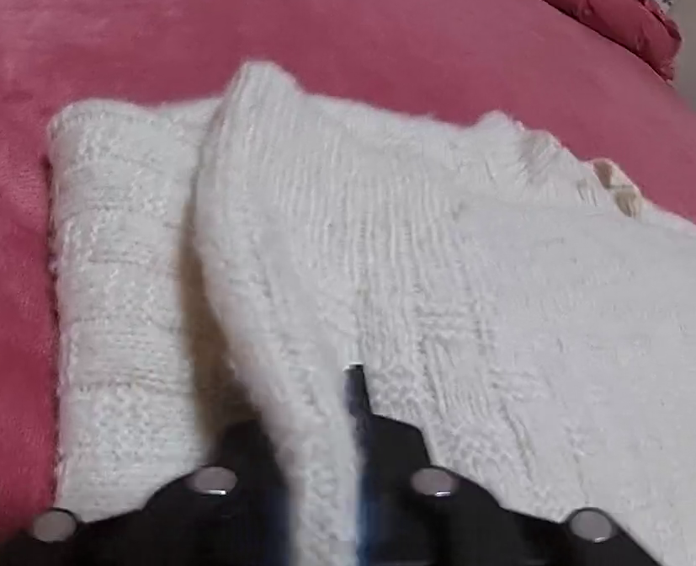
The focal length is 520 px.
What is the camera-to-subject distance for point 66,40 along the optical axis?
7.44 inches

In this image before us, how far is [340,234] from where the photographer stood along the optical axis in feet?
0.486

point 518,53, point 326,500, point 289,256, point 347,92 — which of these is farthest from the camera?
point 518,53

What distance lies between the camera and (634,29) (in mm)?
1137

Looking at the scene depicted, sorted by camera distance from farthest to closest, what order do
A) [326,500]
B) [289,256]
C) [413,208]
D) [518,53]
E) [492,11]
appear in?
1. [492,11]
2. [518,53]
3. [413,208]
4. [289,256]
5. [326,500]

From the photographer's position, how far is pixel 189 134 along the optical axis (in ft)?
0.476

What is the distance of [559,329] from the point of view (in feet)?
0.534

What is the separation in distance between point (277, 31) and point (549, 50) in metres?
0.432

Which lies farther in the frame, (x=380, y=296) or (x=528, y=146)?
(x=528, y=146)

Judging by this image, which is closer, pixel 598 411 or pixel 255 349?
pixel 255 349

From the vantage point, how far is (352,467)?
0.309ft

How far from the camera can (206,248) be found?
11.7cm

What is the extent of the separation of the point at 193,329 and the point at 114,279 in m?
0.023

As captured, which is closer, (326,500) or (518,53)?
(326,500)

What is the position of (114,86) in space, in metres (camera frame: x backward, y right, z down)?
(-0.182, -0.095, -0.079)

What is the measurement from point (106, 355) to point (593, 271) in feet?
0.597

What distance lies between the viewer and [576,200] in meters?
0.237

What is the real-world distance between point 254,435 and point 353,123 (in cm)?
14.1

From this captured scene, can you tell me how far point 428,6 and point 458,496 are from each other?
18.09 inches

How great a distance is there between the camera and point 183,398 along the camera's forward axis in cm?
10.3

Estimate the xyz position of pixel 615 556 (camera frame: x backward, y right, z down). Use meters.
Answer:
(-0.060, 0.040, 0.041)

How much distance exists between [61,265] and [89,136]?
1.55 inches

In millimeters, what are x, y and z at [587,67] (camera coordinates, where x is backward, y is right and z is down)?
(-605, 334, -289)
